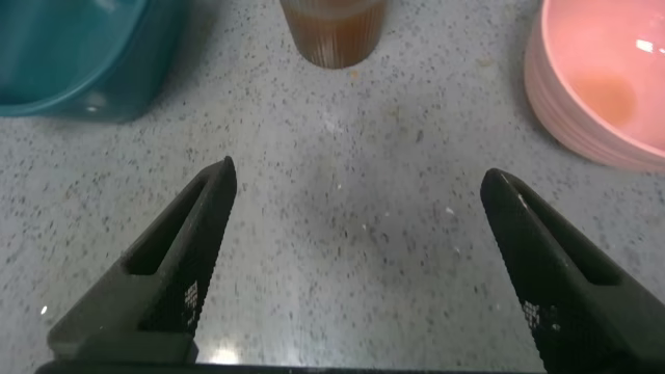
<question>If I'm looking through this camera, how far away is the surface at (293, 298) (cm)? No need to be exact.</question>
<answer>23 cm or so.</answer>
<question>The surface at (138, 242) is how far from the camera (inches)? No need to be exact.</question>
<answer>3 in from the camera.</answer>
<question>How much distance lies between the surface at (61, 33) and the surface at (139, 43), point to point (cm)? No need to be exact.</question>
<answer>15 cm</answer>
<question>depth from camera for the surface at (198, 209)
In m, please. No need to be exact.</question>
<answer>It's 0.10 m away.</answer>
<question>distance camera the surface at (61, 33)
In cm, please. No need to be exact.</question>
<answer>Roughly 29 cm.</answer>
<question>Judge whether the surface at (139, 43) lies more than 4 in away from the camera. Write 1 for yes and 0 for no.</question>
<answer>1</answer>
